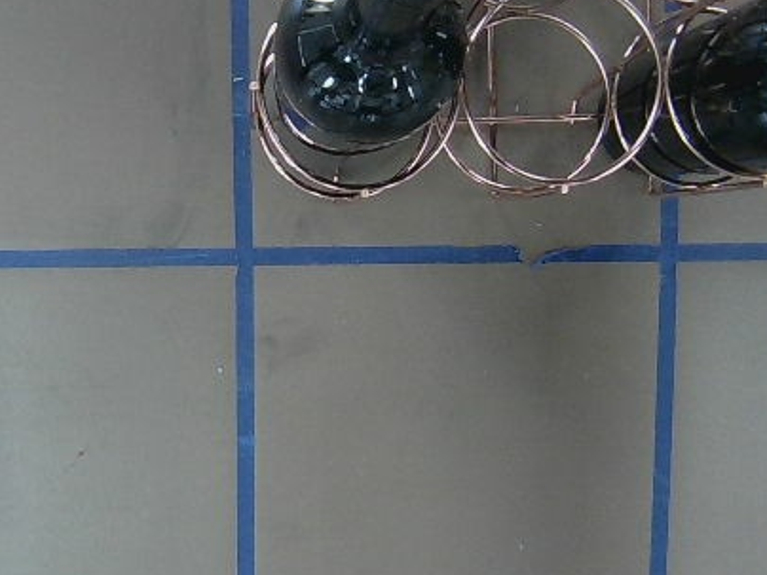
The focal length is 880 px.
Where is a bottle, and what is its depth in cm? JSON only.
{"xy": [371, 31], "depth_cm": 28.2}
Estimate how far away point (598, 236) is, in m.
0.489
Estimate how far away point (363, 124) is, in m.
0.322
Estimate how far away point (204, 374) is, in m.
0.492
